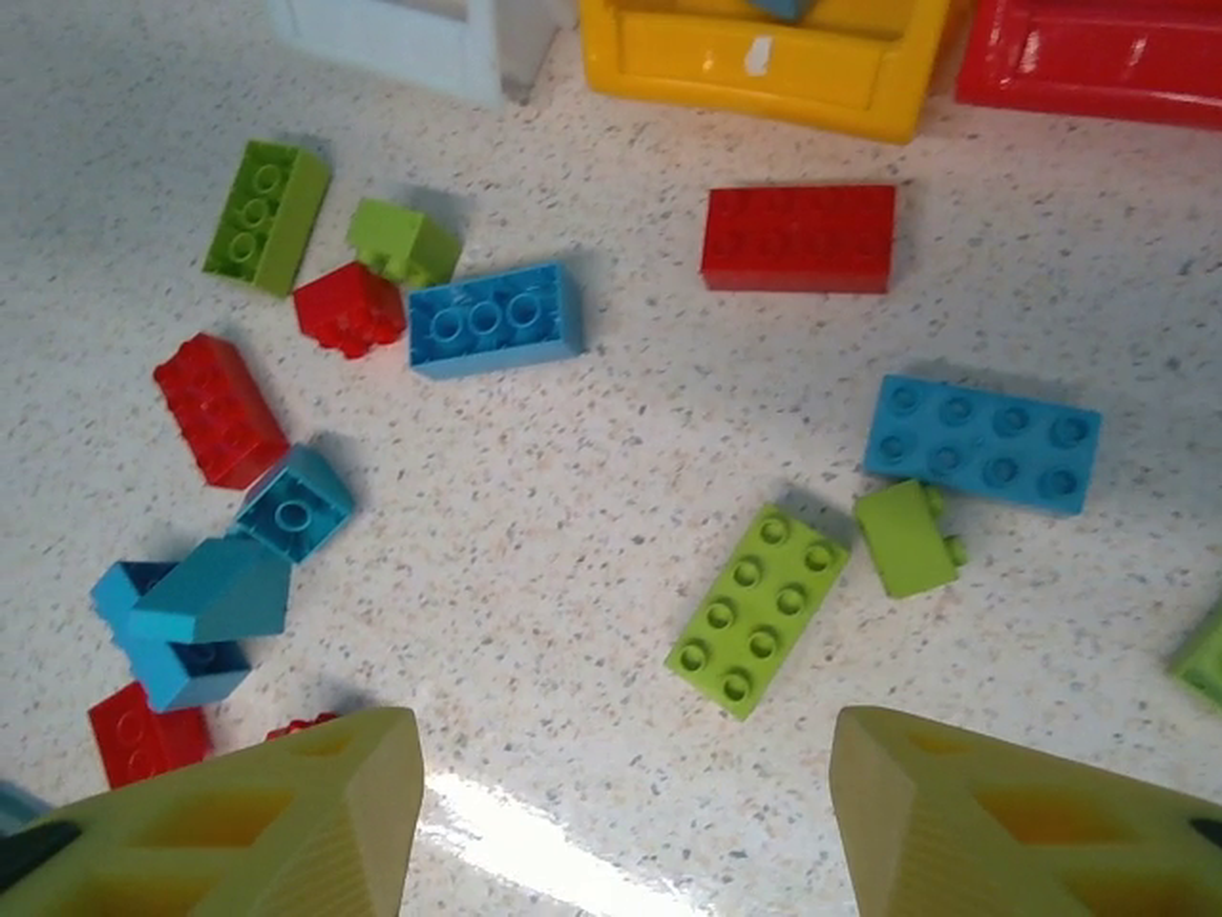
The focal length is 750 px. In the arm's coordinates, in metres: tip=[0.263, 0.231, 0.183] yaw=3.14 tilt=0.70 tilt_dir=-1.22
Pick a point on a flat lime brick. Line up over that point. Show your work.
Flat lime brick: pixel (757, 608)
Going straight down, the gripper lands at: (758, 663)
Offset right in the image ≈ 0.000 m
Offset up in the image ≈ 0.017 m
Image right, in the arm's axes = (cos(yaw), sin(yaw)) = (cos(3.14), sin(3.14)) = (-1.000, 0.002)
Image up, in the arm's axes = (-sin(yaw), cos(yaw)) = (-0.002, -1.000)
Move = offset right × image right + offset up × image up = 0.000 × (-1.000, 0.002) + 0.017 × (-0.002, -1.000) = (0.000, -0.017) m
New position = tip + move = (0.263, 0.231) + (0.000, -0.017) = (0.263, 0.214) m
Length of the move = √(0.000² + (-0.017)²) = 0.017 m
Lined up before moving (within 0.02 m)? 0.017 < 0.02, so yes
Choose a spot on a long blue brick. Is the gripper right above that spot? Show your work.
Long blue brick: pixel (984, 442)
Going straight down, the gripper lands at: (758, 663)
Offset right in the image ≈ 0.072 m
Offset up in the image ≈ 0.065 m
Image right, in the arm's axes = (cos(yaw), sin(yaw)) = (cos(3.14), sin(3.14)) = (-1.000, 0.002)
Image up, in the arm's axes = (-sin(yaw), cos(yaw)) = (-0.002, -1.000)
Move = offset right × image right + offset up × image up = 0.072 × (-1.000, 0.002) + 0.065 × (-0.002, -1.000) = (-0.072, -0.065) m
New position = tip + move = (0.263, 0.231) + (-0.072, -0.065) = (0.191, 0.166) m
Length of the move = √((-0.072)² + (-0.065)²) = 0.097 m
Lined up (within 0.02 m)? 0.097 ≥ 0.02, so no
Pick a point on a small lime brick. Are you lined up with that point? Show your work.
Small lime brick: pixel (905, 537)
Going straight down, the gripper lands at: (758, 663)
Offset right in the image ≈ 0.046 m
Offset up in the image ≈ 0.036 m
Image right, in the arm's axes = (cos(yaw), sin(yaw)) = (cos(3.14), sin(3.14)) = (-1.000, 0.002)
Image up, in the arm's axes = (-sin(yaw), cos(yaw)) = (-0.002, -1.000)
Move = offset right × image right + offset up × image up = 0.046 × (-1.000, 0.002) + 0.036 × (-0.002, -1.000) = (-0.046, -0.036) m
New position = tip + move = (0.263, 0.231) + (-0.046, -0.036) = (0.217, 0.195) m
Length of the move = √((-0.046)² + (-0.036)²) = 0.058 m
Lined up (within 0.02 m)? 0.058 ≥ 0.02, so no
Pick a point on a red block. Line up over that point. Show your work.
Red block: pixel (797, 237)
Going straight down, the gripper lands at: (758, 663)
Offset right in the image ≈ 0.020 m
Offset up in the image ≈ 0.140 m
Image right, in the arm's axes = (cos(yaw), sin(yaw)) = (cos(3.14), sin(3.14)) = (-1.000, 0.002)
Image up, in the arm's axes = (-sin(yaw), cos(yaw)) = (-0.002, -1.000)
Move = offset right × image right + offset up × image up = 0.020 × (-1.000, 0.002) + 0.140 × (-0.002, -1.000) = (-0.020, -0.140) m
New position = tip + move = (0.263, 0.231) + (-0.020, -0.140) = (0.243, 0.091) m
Length of the move = √((-0.020)² + (-0.140)²) = 0.141 m
Lined up before moving (within 0.02 m)? 0.141 ≥ 0.02, so no
